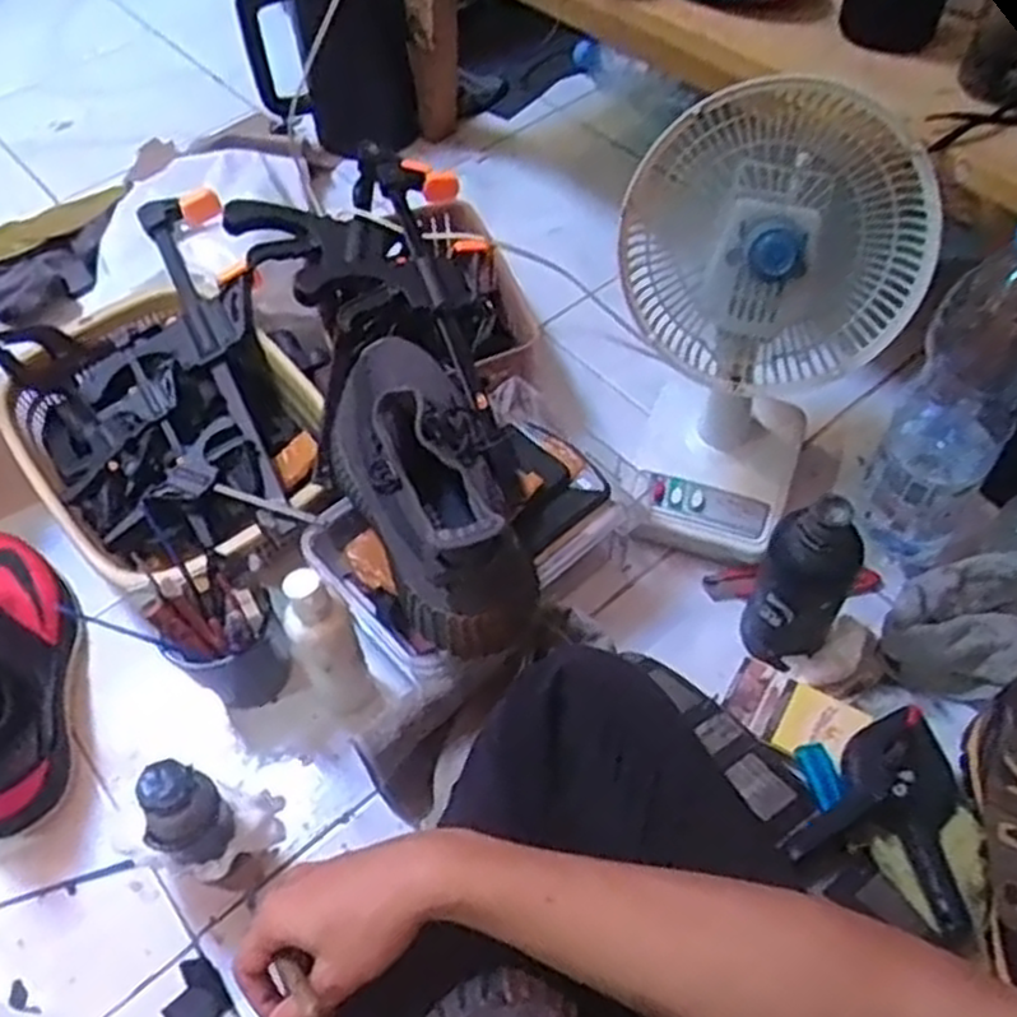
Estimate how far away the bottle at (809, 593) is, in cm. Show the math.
Edges: (843, 497), (762, 661)
Physical size across the line of sight ~ 13.7 cm
Apparent size = sqrt((843 - 762)**2 + (661 - 497)**2) = 183 px
Focal length ~ 920 px
Depth = focal length * physical size / apparent size = 920 * 13.7 / 183 = 68.9 cm
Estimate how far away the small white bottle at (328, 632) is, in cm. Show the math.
Edges: (298, 568), (350, 715)
Physical size across the line of sight ~ 11.8 cm
Apparent size = sqrt((350 - 298)**2 + (715 - 568)**2) = 156 px
Depth = focal length * physical size / apparent size = 920 * 11.8 / 156 = 69.6 cm
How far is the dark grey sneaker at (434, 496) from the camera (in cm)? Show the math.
Edges: (361, 351), (515, 644)
Physical size across the line of sight ~ 24.9 cm
Apparent size = sqrt((515 - 361)**2 + (644 - 351)**2) = 331 px
Depth = focal length * physical size / apparent size = 920 * 24.9 / 331 = 69.2 cm
